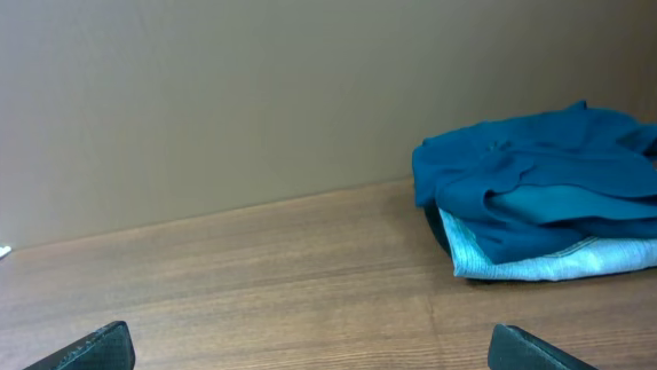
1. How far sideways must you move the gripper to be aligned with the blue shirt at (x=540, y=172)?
218 mm right or so.
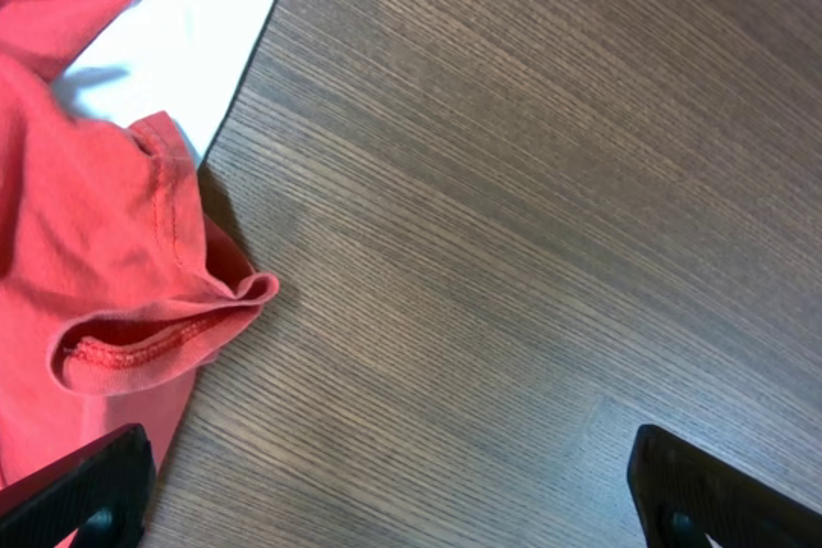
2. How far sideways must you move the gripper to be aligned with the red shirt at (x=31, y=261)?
126 mm left or so.
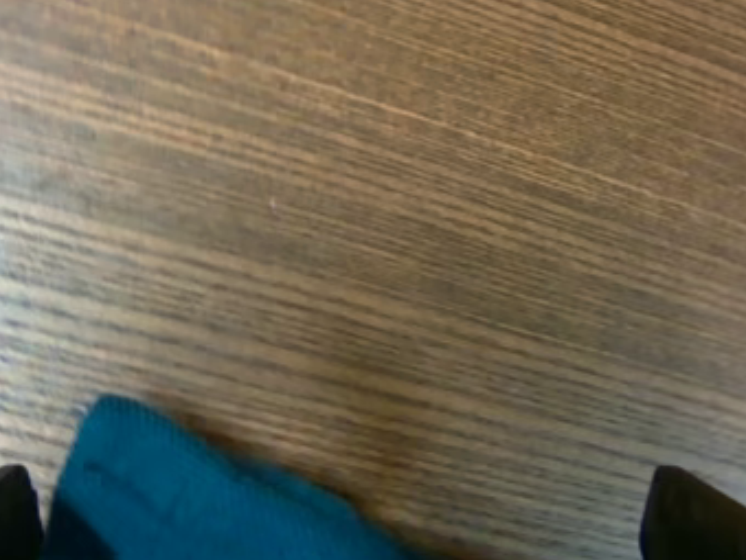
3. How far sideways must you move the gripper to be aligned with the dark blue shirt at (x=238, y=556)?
17 mm left or so.
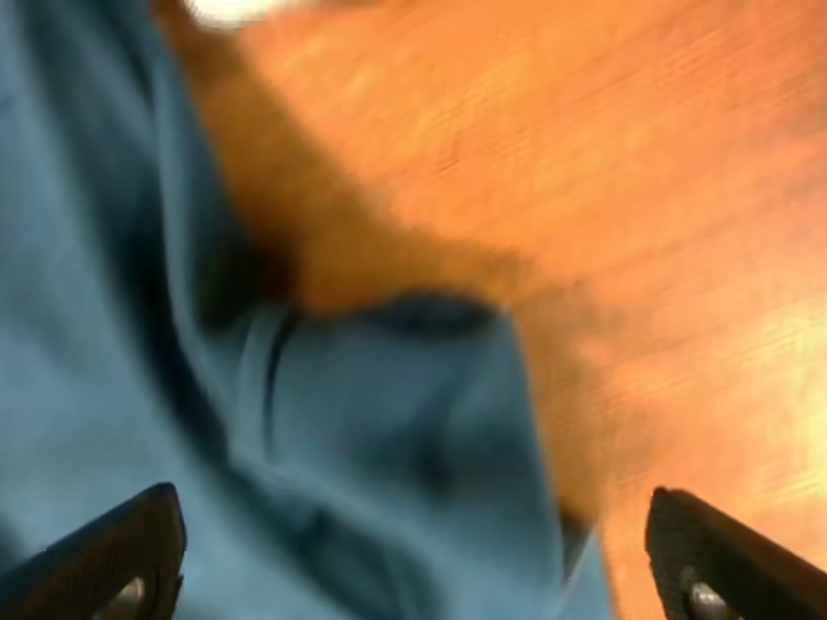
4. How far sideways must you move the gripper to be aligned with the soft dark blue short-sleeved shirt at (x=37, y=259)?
126 mm left or so.
